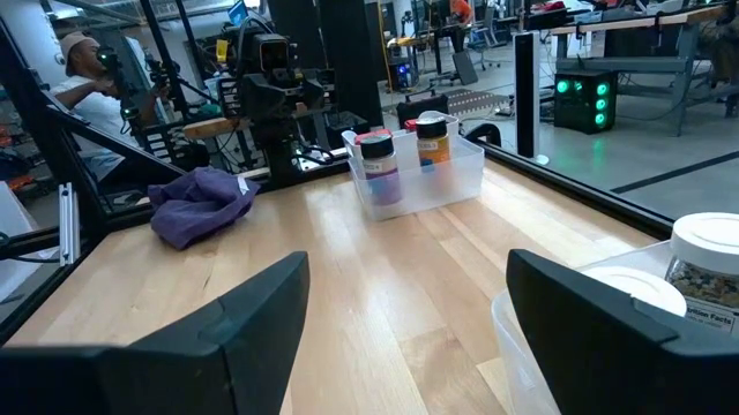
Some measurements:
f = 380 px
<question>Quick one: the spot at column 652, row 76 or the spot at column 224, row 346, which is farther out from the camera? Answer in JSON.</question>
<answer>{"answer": "spot at column 652, row 76"}</answer>
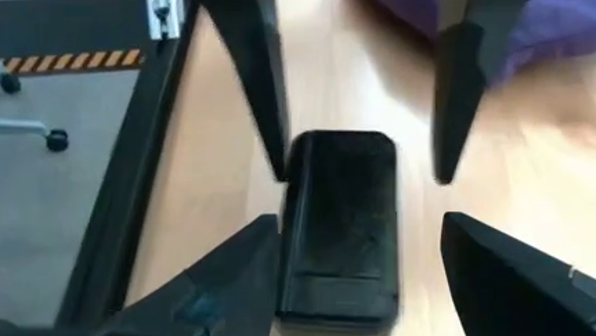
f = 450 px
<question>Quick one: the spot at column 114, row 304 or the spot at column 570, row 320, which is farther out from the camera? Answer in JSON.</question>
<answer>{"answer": "spot at column 114, row 304"}</answer>
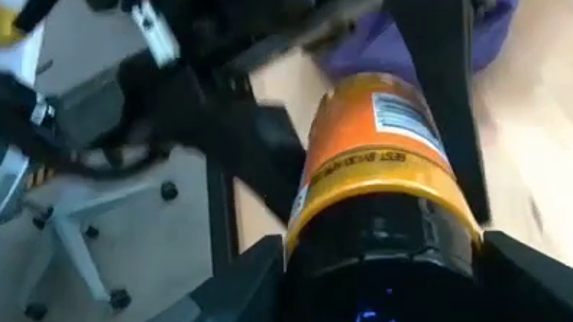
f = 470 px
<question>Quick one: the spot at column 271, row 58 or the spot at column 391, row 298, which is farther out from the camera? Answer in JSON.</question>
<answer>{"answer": "spot at column 271, row 58"}</answer>
